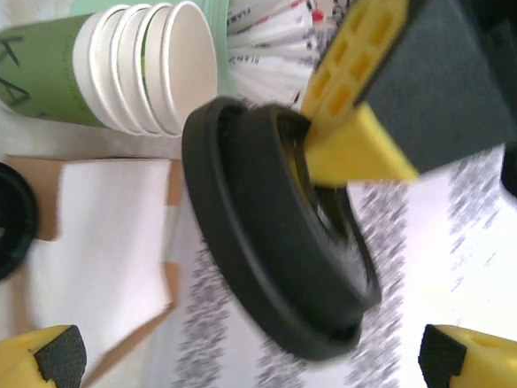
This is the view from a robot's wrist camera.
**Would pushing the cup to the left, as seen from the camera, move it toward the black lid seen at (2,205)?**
Yes

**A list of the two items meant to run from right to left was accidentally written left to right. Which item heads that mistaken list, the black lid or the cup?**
The black lid

